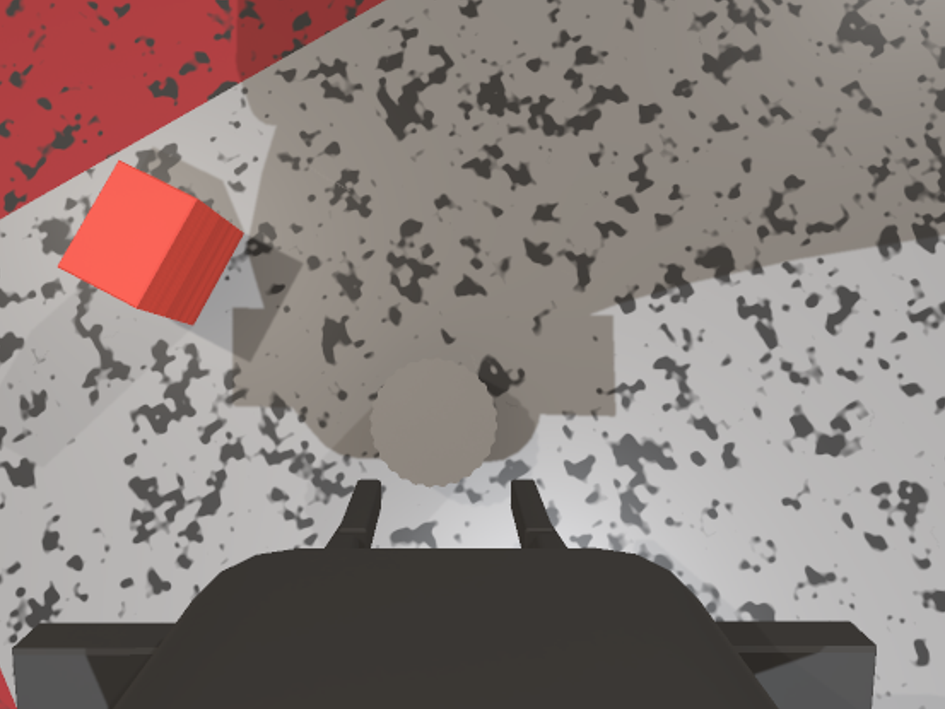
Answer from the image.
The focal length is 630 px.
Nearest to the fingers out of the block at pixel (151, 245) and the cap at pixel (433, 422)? cap
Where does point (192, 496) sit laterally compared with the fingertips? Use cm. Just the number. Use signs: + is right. -8.3
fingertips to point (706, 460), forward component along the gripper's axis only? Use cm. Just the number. 4.7
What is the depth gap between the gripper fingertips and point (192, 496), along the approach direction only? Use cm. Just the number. 5.5
